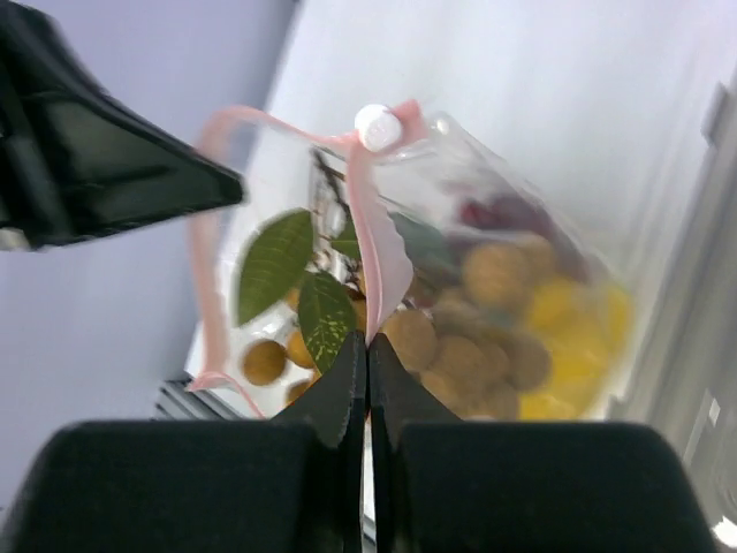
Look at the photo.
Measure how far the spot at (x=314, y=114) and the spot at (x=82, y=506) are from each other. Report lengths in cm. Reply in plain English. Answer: Close to 70.4 cm.
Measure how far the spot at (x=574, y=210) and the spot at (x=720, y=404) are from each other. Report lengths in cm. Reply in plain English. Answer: Close to 19.7 cm.
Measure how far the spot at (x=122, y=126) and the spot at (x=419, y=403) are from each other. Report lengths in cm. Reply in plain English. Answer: Close to 18.6 cm.
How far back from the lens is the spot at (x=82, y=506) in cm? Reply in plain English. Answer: Roughly 3.1 cm from the viewpoint.
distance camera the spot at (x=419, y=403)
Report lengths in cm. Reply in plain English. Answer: Maybe 8.7 cm.
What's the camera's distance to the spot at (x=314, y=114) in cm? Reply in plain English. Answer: Looks like 67.8 cm.
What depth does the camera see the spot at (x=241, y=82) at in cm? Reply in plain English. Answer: About 76.3 cm.
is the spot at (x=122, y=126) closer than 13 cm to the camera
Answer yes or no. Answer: no
